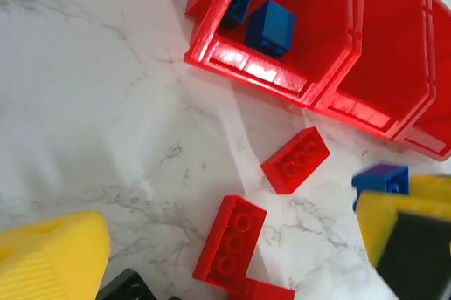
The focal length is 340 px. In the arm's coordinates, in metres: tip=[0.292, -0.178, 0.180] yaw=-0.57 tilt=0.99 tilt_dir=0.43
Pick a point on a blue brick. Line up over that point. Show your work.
Blue brick: at (236, 13)
Going straight down, the gripper lands at: (116, 220)
Error right in the image: about 0.068 m
Error up in the image: about 0.170 m
Image right, in the arm's axes = (cos(yaw), sin(yaw)) = (cos(-0.57), sin(-0.57)) = (0.842, -0.540)
Image up, in the arm's axes = (-sin(yaw), cos(yaw)) = (0.540, 0.842)
Move = error right * image right + error up * image up = 0.068 * (0.842, -0.540) + 0.170 * (0.540, 0.842) = (0.149, 0.106) m
Goal = tip + move = (0.292, -0.178) + (0.149, 0.106) = (0.441, -0.072) m
Length of the move = sqrt(0.149^2 + 0.106^2) = 0.183 m
Already lined up (within 0.02 m)? 0.183 >= 0.02, so no
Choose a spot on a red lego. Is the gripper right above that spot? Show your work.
Red lego: at (298, 159)
Going straight down, the gripper lands at: (116, 220)
Error right in the image: about 0.143 m
Error up in the image: about 0.055 m
Image right, in the arm's axes = (cos(yaw), sin(yaw)) = (cos(-0.57), sin(-0.57)) = (0.842, -0.540)
Image up, in the arm's axes = (-sin(yaw), cos(yaw)) = (0.540, 0.842)
Move = error right * image right + error up * image up = 0.143 * (0.842, -0.540) + 0.055 * (0.540, 0.842) = (0.150, -0.031) m
Goal = tip + move = (0.292, -0.178) + (0.150, -0.031) = (0.442, -0.209) m
Length of the move = sqrt(0.150^2 + (-0.031)^2) = 0.153 m
Lined up (within 0.02 m)? 0.153 >= 0.02, so no
